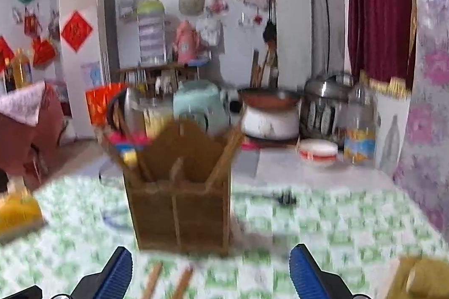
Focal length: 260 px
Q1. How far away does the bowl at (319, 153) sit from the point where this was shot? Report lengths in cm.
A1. 69.1 cm

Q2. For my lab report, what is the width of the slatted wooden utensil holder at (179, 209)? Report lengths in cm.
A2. 14.7 cm

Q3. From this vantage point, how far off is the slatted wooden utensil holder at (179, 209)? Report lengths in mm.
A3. 358 mm

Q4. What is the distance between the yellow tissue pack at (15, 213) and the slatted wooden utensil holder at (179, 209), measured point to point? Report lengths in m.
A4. 0.341 m

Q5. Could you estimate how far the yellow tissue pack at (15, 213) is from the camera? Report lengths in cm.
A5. 39.8 cm

